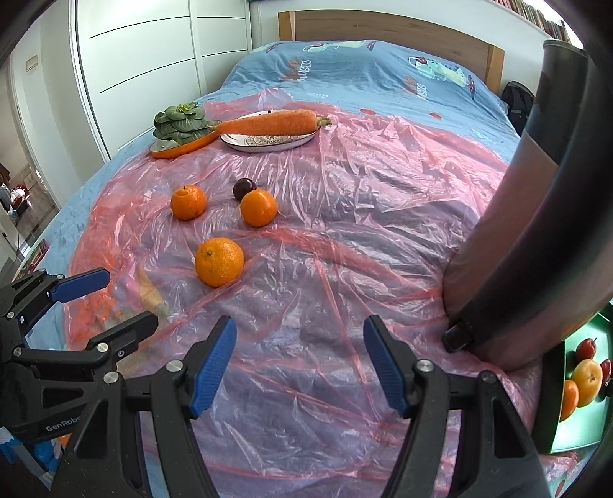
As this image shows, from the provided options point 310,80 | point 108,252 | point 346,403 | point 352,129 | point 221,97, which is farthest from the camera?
point 310,80

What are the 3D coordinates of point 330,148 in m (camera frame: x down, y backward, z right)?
(-0.166, -0.330, 0.048)

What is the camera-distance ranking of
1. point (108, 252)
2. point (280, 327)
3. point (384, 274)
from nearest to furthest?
point (280, 327) < point (384, 274) < point (108, 252)

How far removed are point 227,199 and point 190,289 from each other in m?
0.127

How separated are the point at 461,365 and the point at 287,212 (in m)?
0.219

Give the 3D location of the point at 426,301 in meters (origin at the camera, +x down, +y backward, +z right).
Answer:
(0.038, -0.178, 0.109)

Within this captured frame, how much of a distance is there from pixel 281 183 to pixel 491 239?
233 millimetres

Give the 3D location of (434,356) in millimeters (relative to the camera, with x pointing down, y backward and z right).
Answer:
(74, -143, 100)

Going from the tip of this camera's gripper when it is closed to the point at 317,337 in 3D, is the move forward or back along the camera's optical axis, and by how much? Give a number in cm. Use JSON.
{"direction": "forward", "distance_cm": 3.6}

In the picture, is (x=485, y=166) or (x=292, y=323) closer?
(x=292, y=323)

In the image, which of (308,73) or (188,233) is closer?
(188,233)

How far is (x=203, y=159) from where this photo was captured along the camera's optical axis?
341 millimetres

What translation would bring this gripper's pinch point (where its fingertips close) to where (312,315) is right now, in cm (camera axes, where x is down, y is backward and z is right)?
(0.8, -4.9, 0.9)

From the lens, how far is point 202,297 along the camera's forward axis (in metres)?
0.194

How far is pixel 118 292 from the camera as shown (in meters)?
0.196

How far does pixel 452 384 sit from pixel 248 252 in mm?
195

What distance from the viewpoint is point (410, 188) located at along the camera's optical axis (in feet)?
0.826

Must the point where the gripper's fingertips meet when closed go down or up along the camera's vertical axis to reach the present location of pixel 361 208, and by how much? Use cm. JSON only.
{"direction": "up", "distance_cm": 8.7}

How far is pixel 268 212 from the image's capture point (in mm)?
233

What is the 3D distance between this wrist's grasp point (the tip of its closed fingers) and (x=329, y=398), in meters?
0.060

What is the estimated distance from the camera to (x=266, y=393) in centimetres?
13.9

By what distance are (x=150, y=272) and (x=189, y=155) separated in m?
0.256

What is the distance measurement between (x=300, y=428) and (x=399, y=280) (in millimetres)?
142

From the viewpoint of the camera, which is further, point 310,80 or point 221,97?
point 310,80

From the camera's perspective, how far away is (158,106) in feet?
2.758

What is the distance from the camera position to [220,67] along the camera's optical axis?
1096 mm

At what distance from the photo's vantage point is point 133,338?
0.108 metres
